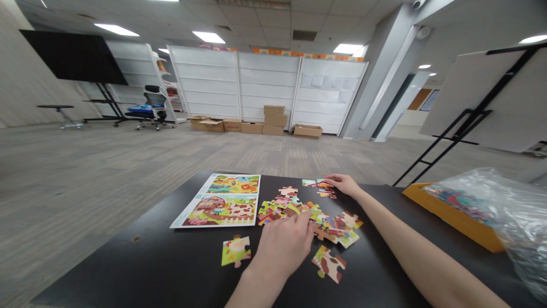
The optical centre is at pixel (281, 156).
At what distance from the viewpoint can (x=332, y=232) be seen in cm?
29.7

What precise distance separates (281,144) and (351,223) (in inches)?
83.08

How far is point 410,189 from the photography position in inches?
18.02

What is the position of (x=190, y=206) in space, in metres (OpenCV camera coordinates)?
(-0.241, 0.175, 0.349)

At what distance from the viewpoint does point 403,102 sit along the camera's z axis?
2569 millimetres

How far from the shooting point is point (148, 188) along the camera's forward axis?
1152mm

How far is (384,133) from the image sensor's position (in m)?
3.02

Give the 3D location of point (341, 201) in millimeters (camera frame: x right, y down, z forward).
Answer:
(194, 193, 430)

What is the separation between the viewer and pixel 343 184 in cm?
42.7

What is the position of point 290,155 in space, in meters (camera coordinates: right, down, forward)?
(0.121, -0.007, 1.951)

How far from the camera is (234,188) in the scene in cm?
43.5

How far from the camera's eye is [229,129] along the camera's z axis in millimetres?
2868

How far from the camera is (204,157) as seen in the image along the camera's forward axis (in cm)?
172.6
